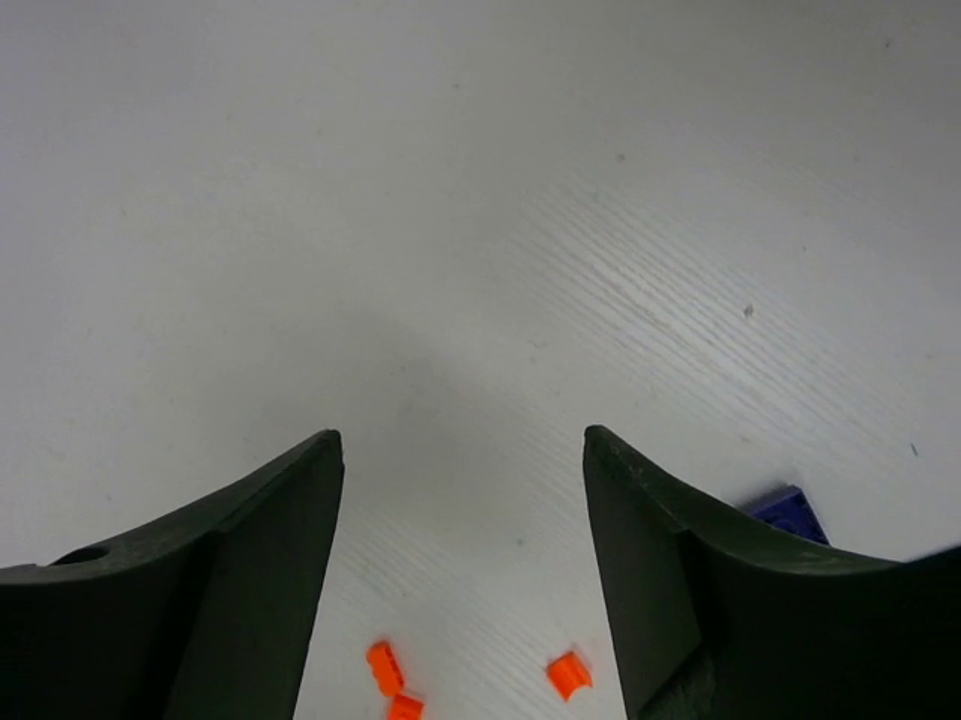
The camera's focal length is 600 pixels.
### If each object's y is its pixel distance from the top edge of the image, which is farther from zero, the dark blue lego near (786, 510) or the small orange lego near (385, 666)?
the small orange lego

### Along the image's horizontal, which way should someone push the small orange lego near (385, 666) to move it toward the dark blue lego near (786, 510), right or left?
right

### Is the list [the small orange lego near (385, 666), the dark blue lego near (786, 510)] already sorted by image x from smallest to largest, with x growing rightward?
yes

